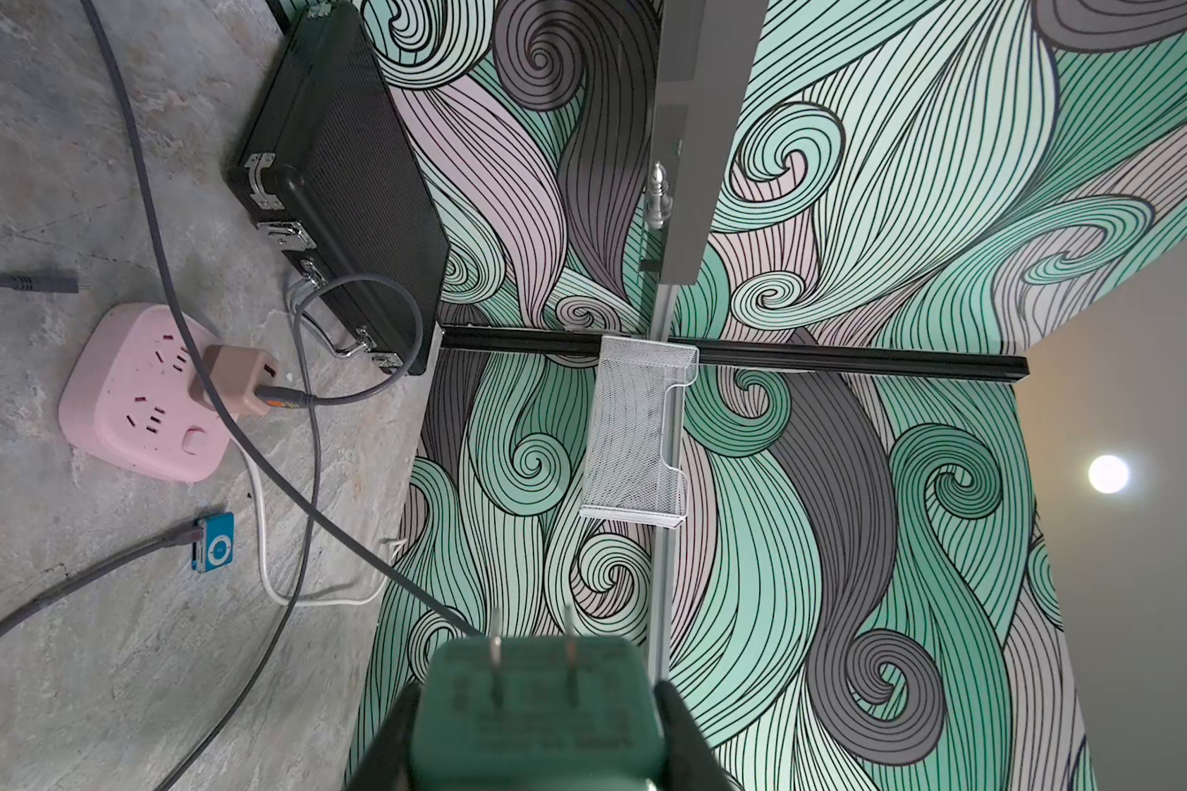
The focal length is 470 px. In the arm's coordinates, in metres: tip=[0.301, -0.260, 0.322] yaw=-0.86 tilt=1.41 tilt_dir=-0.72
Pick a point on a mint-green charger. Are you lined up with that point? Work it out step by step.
Mint-green charger: pixel (533, 747)
Going straight down, the gripper lands: left of the image
Gap right in the image ≈ -0.021 m, ignoring height (the point only appears right of the landing spot because of the viewpoint)
Gap up in the image ≈ 0.014 m
Image right, in the arm's axes = (cos(yaw), sin(yaw)) = (cos(-0.86), sin(-0.86)) = (0.652, -0.758)
Image up, in the arm's axes = (-sin(yaw), cos(yaw)) = (0.758, 0.652)
Move = gap right · image right + gap up · image up = -0.021 · (0.652, -0.758) + 0.014 · (0.758, 0.652) = (-0.003, 0.025) m
Goal = tip + move = (0.301, -0.260) + (-0.003, 0.025) = (0.298, -0.235) m
Distance to move = √((-0.003)² + 0.025²) = 0.025 m
Lined up (within 0.02 m)? 0.025 ≥ 0.02, so no
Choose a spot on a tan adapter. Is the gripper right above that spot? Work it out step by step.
Tan adapter: pixel (237, 381)
Going straight down, the gripper lands: left of the image
Gap right in the image ≈ 0.206 m
Gap up in the image ≈ 0.005 m
Image right, in the arm's axes = (cos(yaw), sin(yaw)) = (cos(-0.86), sin(-0.86)) = (0.652, -0.758)
Image up, in the arm's axes = (-sin(yaw), cos(yaw)) = (0.758, 0.652)
Move = gap right · image right + gap up · image up = 0.206 · (0.652, -0.758) + 0.005 · (0.758, 0.652) = (0.138, -0.153) m
Goal = tip + move = (0.301, -0.260) + (0.138, -0.153) = (0.439, -0.413) m
Distance to move = √(0.138² + (-0.153)²) = 0.206 m
Lined up (within 0.02 m)? 0.206 ≥ 0.02, so no
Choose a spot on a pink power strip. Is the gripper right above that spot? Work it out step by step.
Pink power strip: pixel (140, 396)
Going straight down, the gripper lands: left of the image
Gap right in the image ≈ 0.170 m
Gap up in the image ≈ 0.003 m
Image right, in the arm's axes = (cos(yaw), sin(yaw)) = (cos(-0.86), sin(-0.86)) = (0.652, -0.758)
Image up, in the arm's axes = (-sin(yaw), cos(yaw)) = (0.758, 0.652)
Move = gap right · image right + gap up · image up = 0.170 · (0.652, -0.758) + 0.003 · (0.758, 0.652) = (0.113, -0.127) m
Goal = tip + move = (0.301, -0.260) + (0.113, -0.127) = (0.414, -0.387) m
Distance to move = √(0.113² + (-0.127)²) = 0.170 m
Lined up (within 0.02 m)? 0.170 ≥ 0.02, so no
